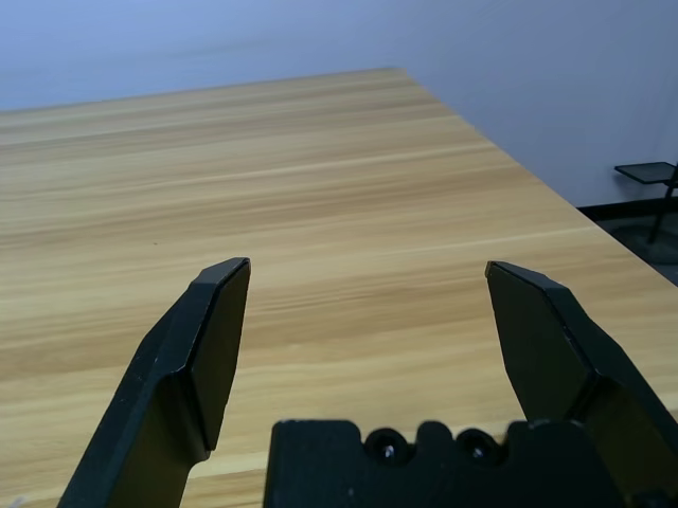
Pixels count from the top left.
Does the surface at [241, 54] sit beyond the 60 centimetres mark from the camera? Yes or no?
yes
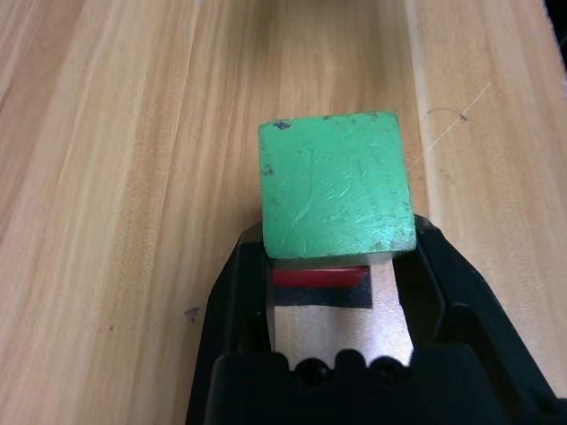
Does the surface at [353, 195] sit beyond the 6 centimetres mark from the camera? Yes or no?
yes
